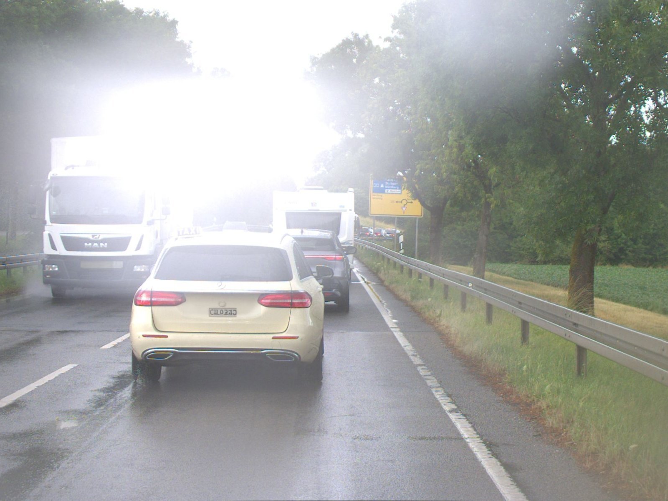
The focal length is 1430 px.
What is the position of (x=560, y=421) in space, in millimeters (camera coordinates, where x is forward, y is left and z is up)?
(10872, -1719, -1292)

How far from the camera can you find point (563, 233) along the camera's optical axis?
2752 cm

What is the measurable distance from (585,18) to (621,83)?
56.8 inches

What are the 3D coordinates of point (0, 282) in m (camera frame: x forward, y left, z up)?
(32.05, 7.47, -0.72)

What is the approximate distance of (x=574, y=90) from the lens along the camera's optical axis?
29.8 m

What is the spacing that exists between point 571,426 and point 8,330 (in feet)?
38.0

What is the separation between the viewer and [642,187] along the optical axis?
90.0 feet

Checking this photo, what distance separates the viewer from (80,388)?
13549mm

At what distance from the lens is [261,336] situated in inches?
507

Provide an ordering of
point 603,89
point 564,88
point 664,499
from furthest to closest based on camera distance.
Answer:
1. point 603,89
2. point 564,88
3. point 664,499

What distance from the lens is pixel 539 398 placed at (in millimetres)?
12121

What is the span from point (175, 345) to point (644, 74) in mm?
15351

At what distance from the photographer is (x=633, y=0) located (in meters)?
27.8

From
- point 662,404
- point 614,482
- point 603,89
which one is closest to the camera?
point 614,482

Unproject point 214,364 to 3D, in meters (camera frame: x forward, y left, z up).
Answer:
(12.81, 1.07, -1.02)

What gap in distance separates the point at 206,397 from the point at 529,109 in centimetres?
1922

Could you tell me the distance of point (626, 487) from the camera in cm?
838

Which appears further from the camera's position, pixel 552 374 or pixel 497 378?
pixel 497 378

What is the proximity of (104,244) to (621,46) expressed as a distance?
37.7 feet

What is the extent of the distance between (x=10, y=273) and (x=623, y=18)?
52.8ft

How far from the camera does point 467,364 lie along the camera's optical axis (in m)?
16.1

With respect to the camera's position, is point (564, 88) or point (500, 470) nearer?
point (500, 470)

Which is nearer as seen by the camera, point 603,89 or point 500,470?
point 500,470
